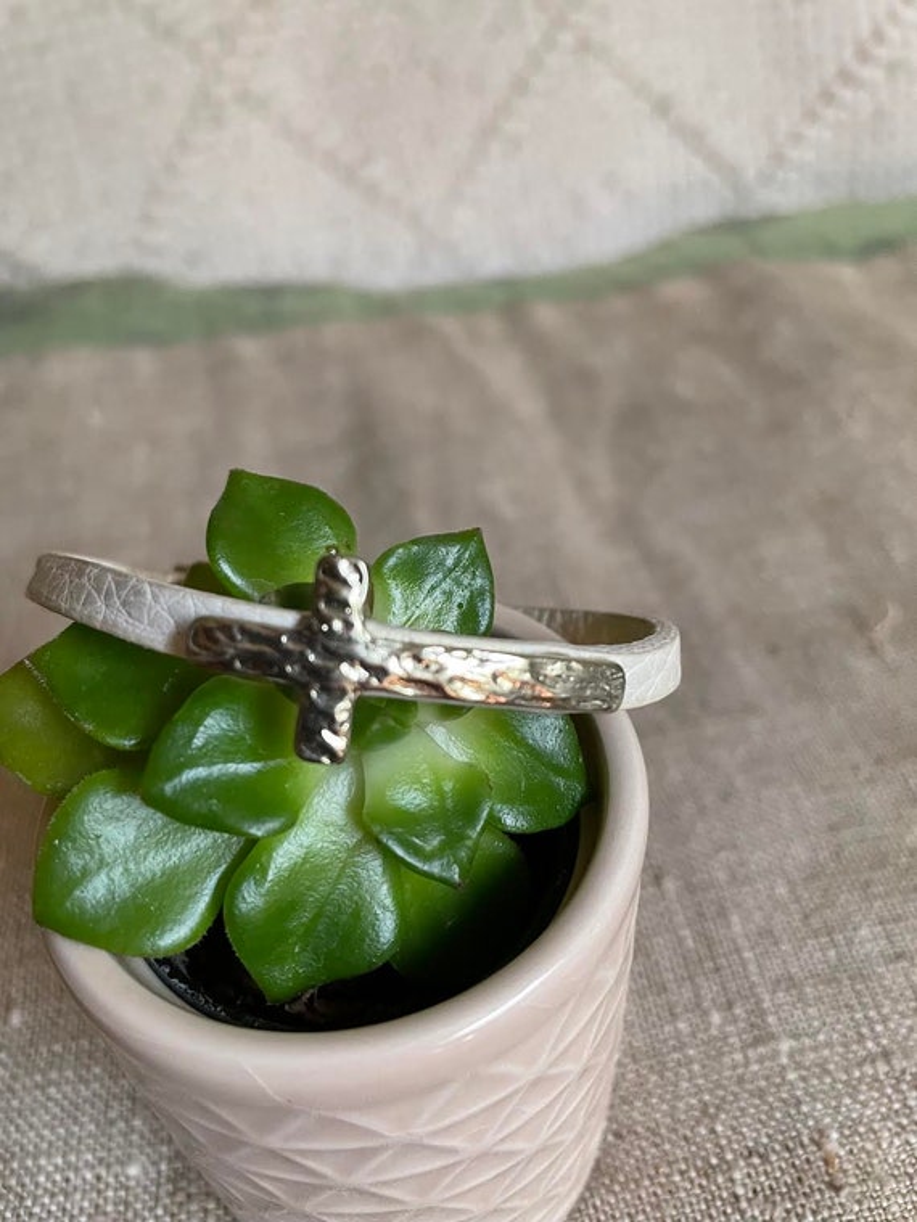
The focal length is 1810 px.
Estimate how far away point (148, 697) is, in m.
0.184
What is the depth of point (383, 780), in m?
0.180
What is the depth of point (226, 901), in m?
0.177
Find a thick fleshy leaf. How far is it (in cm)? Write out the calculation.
Pixel: (314, 894)
Endpoints: (280, 1000), (356, 764)
Size in the image = √((356 − 280)² + (1000 − 764)²) = 248 px
True size ≈ 2.4 cm
Distance = focal length × true size ÷ size in the image = 1810 × 2.4 ÷ 248 = 17.5 cm
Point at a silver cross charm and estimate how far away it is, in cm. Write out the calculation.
Pixel: (393, 663)
Endpoints: (187, 643), (621, 685)
Size in the image = √((621 − 187)² + (685 − 643)²) = 436 px
True size ≈ 4.1 cm
Distance = focal length × true size ÷ size in the image = 1810 × 4.1 ÷ 436 = 17.0 cm
